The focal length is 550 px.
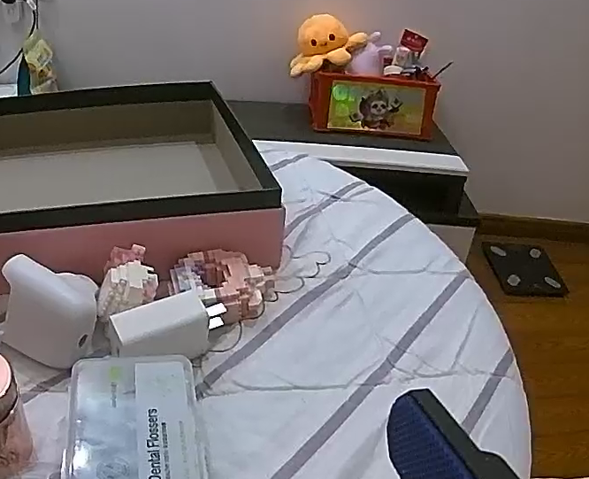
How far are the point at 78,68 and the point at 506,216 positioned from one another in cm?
147.6

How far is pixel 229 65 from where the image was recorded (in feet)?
4.89

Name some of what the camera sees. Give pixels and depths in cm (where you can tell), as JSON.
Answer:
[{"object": "clear dental flosser case", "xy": [138, 446]}, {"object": "plush octopus", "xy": [325, 42], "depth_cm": 130.8}, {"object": "scale", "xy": [519, 266], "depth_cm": 167.6}, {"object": "white charger", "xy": [159, 328], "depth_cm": 26.8}]

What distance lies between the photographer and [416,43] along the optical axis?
1.45m

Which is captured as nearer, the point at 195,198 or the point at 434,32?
the point at 195,198

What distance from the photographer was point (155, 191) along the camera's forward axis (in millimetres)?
439

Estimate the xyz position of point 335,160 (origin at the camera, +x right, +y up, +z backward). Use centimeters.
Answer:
(9.9, 18.0, -126.1)

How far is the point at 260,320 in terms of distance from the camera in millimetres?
328

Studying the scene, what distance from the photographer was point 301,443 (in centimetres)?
25.5

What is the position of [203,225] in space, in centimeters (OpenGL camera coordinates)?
(-5.6, 0.9, -33.7)

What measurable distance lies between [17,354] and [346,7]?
139.0 centimetres

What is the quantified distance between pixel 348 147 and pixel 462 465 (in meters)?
1.26

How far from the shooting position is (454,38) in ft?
4.90

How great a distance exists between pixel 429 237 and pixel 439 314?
9.9 centimetres

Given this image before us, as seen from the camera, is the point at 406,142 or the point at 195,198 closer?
the point at 195,198

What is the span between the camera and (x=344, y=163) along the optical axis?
4.157 feet

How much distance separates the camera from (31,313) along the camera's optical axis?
0.26 metres
